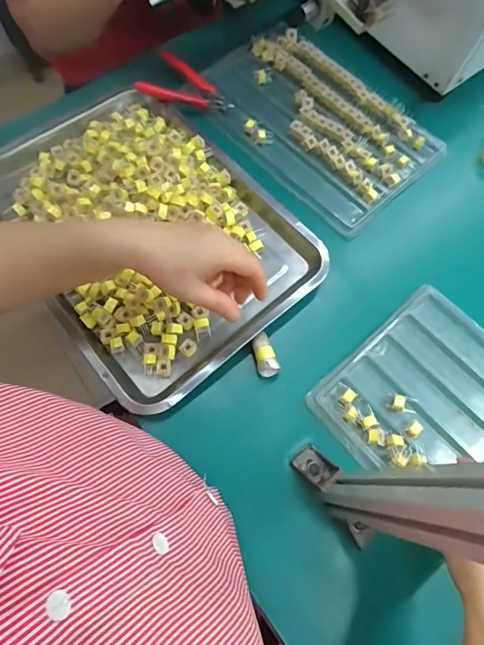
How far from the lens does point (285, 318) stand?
449 millimetres

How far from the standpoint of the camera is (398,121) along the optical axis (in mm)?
565

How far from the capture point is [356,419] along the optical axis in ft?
1.369

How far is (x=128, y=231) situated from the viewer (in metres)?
0.300

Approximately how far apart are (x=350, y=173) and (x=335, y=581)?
459 millimetres

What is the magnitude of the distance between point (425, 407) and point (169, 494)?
272 mm

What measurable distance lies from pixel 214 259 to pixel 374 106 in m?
0.410

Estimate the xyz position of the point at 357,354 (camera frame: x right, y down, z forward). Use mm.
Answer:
(125, 36, 450)

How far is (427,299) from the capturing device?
478 mm

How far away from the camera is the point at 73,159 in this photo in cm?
49.2

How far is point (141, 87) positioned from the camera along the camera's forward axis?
527mm

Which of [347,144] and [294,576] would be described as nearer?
[294,576]

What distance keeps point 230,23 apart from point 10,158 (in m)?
0.399

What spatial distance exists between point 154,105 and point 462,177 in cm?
43.4

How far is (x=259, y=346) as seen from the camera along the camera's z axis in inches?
17.14

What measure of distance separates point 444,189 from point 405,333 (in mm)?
259

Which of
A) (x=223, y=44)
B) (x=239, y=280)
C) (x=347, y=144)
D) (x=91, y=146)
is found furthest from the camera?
(x=223, y=44)

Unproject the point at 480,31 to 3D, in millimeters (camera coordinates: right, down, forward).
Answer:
(282, -344, 495)

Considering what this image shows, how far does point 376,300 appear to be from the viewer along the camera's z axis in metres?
0.710

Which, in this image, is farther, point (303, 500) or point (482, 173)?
point (482, 173)

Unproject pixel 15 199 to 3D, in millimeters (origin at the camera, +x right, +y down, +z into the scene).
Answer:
(-272, -147, 482)

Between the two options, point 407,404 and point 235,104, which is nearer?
point 407,404

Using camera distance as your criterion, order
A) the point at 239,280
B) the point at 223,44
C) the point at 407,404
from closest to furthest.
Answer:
the point at 239,280
the point at 407,404
the point at 223,44
